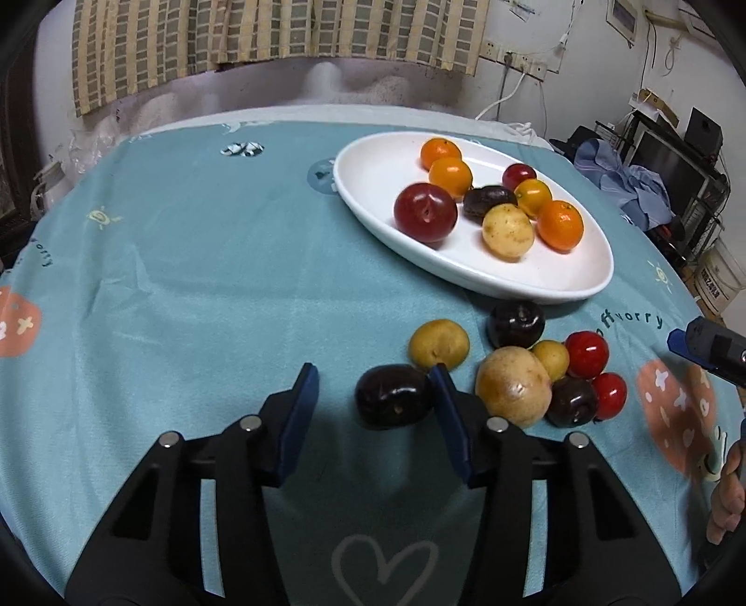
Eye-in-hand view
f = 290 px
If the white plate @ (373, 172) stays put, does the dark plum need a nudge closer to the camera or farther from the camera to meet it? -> farther
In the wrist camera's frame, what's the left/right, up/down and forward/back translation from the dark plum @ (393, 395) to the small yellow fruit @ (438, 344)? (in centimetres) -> right 2.2, up 1.6, forward 2.0
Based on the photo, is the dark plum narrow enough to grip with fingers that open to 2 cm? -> No
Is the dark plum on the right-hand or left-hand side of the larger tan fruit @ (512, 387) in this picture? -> left
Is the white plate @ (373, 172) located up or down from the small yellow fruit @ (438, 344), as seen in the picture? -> up
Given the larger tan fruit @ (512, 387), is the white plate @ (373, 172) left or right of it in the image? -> left
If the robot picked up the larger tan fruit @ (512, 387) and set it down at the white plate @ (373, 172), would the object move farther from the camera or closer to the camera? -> farther
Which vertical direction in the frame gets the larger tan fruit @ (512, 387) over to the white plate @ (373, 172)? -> up
